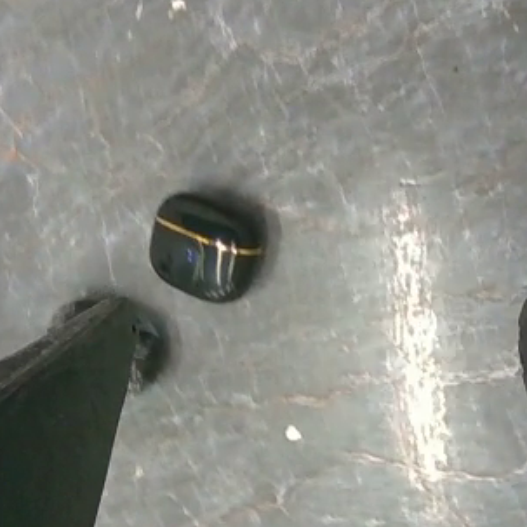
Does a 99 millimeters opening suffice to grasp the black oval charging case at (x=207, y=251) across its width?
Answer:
Yes.
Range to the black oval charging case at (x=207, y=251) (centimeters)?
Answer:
29.0 centimeters.
